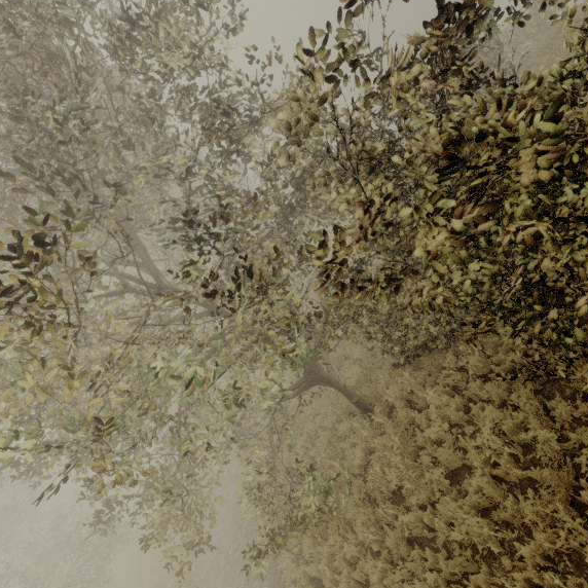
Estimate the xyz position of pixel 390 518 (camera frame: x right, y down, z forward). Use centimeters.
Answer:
(197, 461, 669)

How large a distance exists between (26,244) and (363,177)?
12.4 ft

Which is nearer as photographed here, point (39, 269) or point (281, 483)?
point (39, 269)

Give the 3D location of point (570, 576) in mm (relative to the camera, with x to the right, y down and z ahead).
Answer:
(3529, 3610, 4186)

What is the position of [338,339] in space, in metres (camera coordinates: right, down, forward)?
(1.04, 1.06, 7.58)

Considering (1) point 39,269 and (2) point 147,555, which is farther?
(2) point 147,555

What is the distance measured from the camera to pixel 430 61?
357 centimetres

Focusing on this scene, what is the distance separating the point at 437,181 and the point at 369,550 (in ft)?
24.8

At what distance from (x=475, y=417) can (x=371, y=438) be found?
2.64m

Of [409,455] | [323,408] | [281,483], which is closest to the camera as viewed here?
[281,483]

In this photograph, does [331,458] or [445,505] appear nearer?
[445,505]

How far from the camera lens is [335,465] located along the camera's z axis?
839 centimetres

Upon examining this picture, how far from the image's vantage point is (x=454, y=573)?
5343 mm

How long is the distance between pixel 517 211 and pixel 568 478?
16.3ft

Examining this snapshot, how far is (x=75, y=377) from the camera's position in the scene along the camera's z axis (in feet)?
9.53

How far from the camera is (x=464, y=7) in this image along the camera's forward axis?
285 centimetres

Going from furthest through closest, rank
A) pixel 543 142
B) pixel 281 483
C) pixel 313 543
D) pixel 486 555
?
1. pixel 313 543
2. pixel 281 483
3. pixel 486 555
4. pixel 543 142

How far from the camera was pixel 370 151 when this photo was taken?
4019 millimetres

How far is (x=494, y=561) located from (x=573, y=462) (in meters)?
1.98

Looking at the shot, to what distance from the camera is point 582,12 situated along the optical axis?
12500 mm

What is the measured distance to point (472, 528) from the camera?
16.8 feet

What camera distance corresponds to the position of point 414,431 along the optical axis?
7.79 meters

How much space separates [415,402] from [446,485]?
7.61 ft
